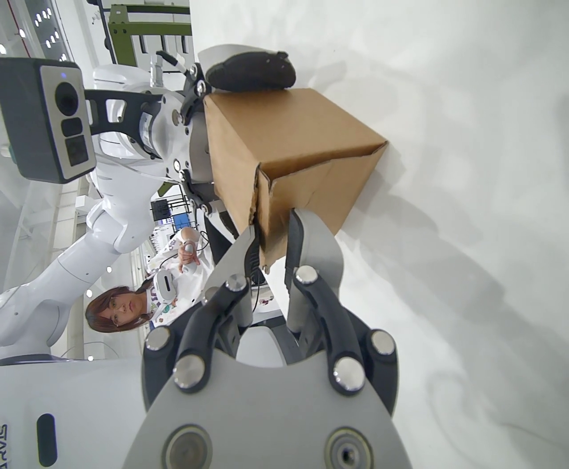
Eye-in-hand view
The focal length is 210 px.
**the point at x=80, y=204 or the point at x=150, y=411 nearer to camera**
The point at x=150, y=411.

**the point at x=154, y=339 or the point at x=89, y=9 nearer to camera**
The point at x=154, y=339.

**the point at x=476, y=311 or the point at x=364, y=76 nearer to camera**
The point at x=476, y=311.

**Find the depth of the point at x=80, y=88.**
11.7 cm.

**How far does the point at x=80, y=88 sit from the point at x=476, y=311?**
25.4 cm.

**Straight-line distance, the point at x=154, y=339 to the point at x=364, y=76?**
16.1 cm.

